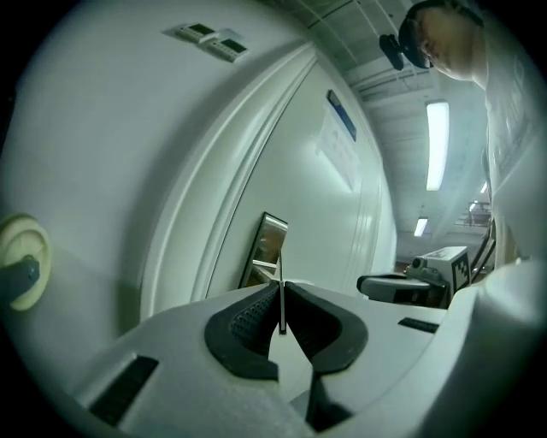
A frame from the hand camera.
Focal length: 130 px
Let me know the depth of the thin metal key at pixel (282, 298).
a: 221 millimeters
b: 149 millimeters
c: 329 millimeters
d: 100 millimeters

d

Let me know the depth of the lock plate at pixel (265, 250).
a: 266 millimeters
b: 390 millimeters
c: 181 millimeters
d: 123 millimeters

a

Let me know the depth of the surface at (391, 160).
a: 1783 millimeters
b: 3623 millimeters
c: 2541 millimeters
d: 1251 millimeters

d

